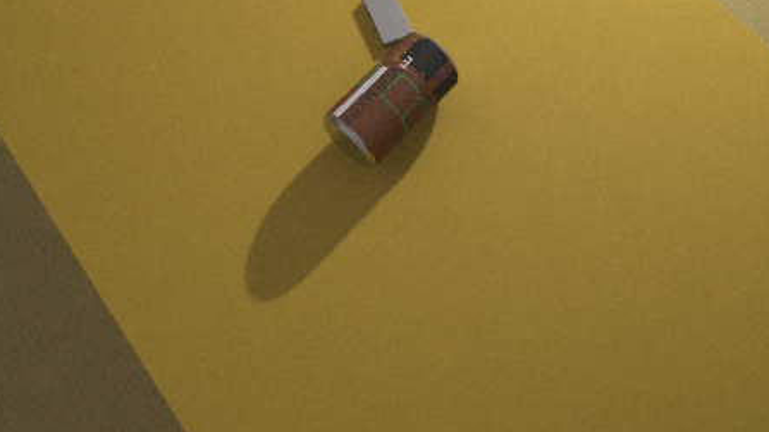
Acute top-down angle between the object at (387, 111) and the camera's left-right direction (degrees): 47 degrees
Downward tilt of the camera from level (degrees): 74 degrees
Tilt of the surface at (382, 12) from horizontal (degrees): 1 degree
